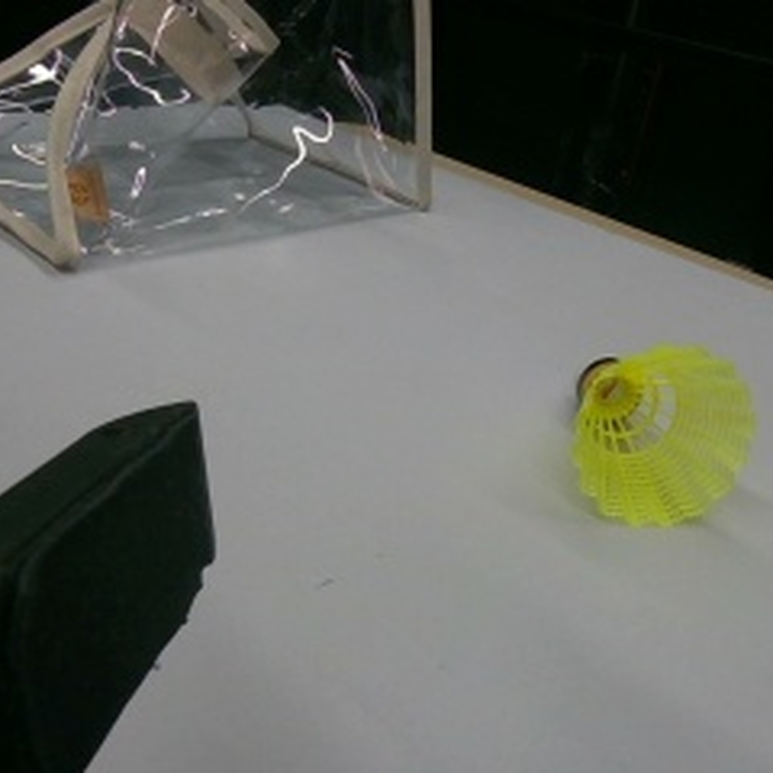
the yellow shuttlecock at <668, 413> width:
6.2 cm.
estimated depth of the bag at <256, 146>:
56.5 cm.
